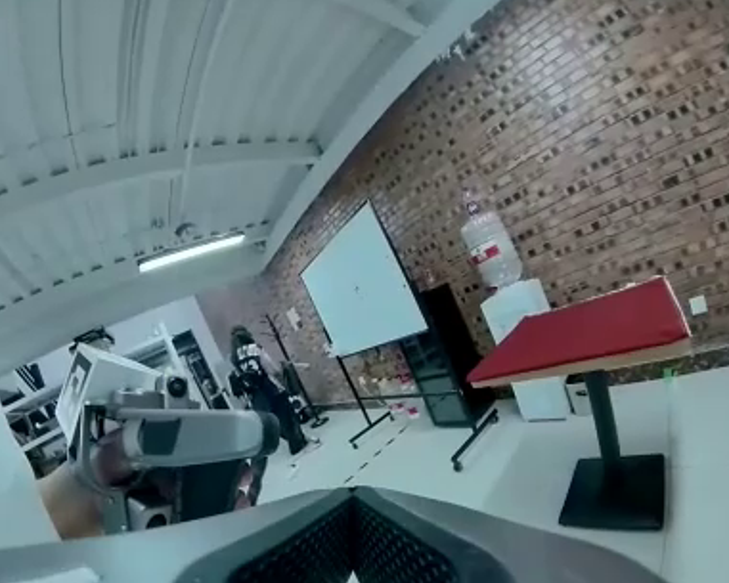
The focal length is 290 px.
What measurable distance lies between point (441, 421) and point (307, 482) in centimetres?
127.3

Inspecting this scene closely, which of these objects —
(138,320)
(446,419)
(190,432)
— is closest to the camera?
(190,432)

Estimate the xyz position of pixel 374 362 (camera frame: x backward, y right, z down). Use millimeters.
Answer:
(-2558, 88, 635)

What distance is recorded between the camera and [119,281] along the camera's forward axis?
2.925 metres

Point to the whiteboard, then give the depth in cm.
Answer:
(364,280), 207.2 cm

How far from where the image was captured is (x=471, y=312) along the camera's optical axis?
7.166 feet

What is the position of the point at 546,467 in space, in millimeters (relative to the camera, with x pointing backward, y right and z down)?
(-1144, 931, 841)

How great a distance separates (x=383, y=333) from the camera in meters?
2.084

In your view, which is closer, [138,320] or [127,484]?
[127,484]

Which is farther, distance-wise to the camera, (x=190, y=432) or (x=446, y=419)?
(x=446, y=419)

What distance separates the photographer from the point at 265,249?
4.324m

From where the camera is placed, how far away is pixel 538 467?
1174mm

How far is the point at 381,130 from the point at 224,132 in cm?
128.4

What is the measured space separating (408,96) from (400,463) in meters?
2.728

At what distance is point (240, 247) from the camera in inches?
164.11

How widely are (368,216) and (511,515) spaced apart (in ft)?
5.968

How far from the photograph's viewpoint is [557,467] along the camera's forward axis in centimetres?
110.1

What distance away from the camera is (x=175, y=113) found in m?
1.750
